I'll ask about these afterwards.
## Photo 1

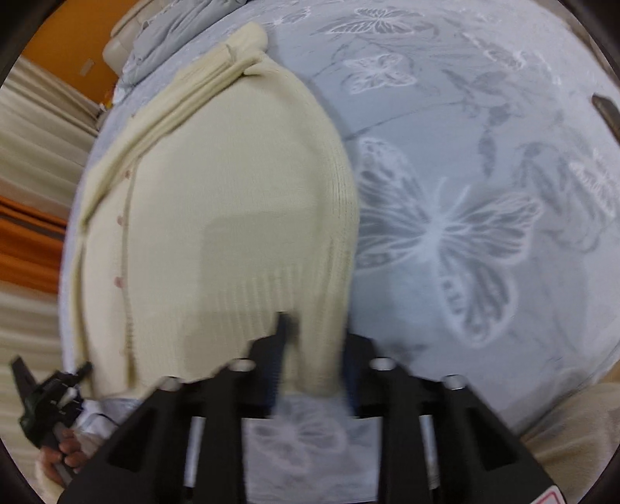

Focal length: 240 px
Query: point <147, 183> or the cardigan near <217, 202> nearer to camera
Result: Closer: the cardigan near <217, 202>
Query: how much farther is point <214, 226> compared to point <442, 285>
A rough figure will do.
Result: Point <214, 226> is farther by 2 in.
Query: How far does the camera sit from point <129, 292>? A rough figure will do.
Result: I'd say 8 in.
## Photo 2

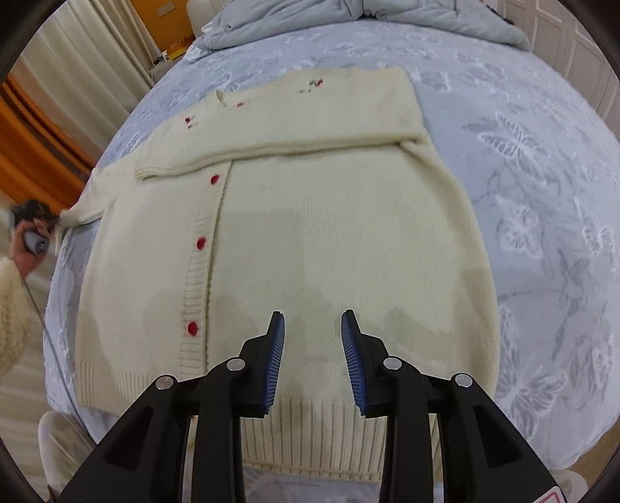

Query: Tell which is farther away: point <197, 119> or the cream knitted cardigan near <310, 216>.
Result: Point <197, 119>.
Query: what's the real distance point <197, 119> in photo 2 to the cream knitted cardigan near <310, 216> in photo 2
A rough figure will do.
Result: It comes to 13 in.
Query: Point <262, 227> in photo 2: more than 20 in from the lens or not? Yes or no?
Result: No
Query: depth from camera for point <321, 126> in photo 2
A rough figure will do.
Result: Roughly 10 in.
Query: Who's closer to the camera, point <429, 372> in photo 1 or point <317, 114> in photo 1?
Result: That would be point <429, 372> in photo 1.
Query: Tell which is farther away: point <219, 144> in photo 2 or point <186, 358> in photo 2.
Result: It would be point <219, 144> in photo 2.
